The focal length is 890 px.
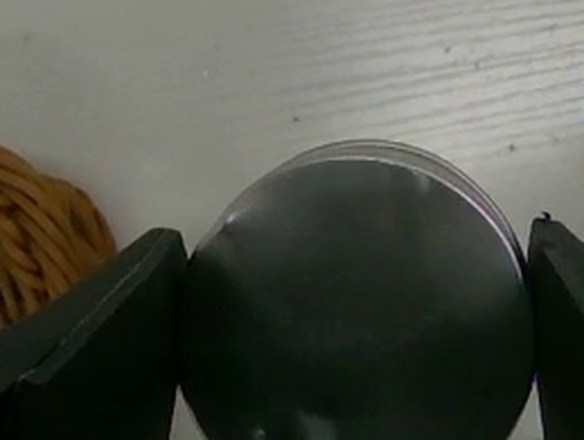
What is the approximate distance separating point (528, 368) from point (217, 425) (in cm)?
4.8

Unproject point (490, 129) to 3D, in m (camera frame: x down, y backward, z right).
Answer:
(-0.029, -0.281, 0.064)

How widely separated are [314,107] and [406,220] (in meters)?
0.158

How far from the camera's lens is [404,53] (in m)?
0.283

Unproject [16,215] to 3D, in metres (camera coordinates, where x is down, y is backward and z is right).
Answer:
(-0.002, -0.240, -0.071)

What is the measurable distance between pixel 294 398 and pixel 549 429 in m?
0.038

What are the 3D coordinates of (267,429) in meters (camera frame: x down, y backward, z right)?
(0.032, -0.140, -0.003)

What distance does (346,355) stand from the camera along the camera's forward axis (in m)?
0.137

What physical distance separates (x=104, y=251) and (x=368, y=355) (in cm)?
16.5

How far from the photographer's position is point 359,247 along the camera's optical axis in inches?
5.36

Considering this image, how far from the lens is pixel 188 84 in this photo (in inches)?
11.58

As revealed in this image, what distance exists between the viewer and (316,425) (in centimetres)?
13.8

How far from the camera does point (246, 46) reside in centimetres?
29.1

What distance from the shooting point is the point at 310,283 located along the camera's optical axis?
0.451ft

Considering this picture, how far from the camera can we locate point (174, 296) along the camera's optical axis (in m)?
0.133

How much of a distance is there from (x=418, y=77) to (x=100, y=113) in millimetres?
105

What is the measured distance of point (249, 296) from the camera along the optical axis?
13.9cm
